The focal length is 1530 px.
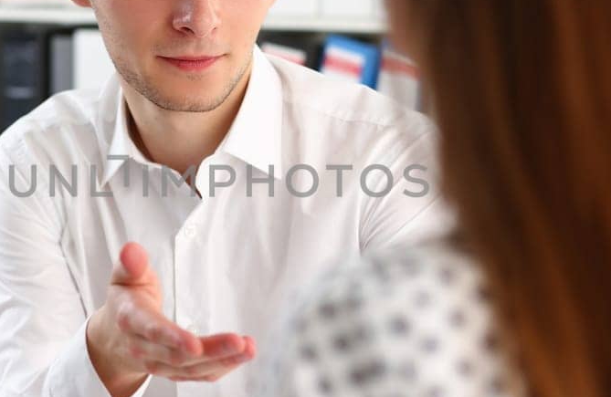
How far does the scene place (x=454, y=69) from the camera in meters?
0.68

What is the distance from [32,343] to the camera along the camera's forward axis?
5.30ft

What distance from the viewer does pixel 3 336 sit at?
165 centimetres

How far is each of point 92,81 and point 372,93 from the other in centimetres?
116

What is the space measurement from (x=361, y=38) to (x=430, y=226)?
1.27m

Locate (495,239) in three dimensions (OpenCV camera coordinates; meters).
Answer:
(0.08, 0.02, 0.65)

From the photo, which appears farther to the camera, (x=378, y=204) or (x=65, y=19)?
(x=65, y=19)

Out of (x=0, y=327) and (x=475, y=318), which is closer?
(x=475, y=318)

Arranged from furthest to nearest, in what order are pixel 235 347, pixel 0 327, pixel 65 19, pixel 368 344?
1. pixel 65 19
2. pixel 0 327
3. pixel 235 347
4. pixel 368 344

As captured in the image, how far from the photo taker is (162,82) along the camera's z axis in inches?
65.9

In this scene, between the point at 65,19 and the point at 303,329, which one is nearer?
the point at 303,329

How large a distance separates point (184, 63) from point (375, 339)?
1.05 metres

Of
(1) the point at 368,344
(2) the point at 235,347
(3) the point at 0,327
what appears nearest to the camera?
(1) the point at 368,344

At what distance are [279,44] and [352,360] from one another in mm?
2383

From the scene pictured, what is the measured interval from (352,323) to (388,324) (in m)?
0.02

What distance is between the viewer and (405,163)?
5.65 ft

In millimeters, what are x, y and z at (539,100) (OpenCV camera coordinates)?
(99, -41, 655)

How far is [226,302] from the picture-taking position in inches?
67.7

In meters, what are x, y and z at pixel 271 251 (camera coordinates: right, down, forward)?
(-0.04, 0.06, 1.72)

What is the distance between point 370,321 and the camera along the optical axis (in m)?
0.64

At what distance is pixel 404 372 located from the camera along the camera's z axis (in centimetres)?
63

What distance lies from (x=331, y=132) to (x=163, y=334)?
65 cm

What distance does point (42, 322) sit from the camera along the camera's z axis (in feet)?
5.34
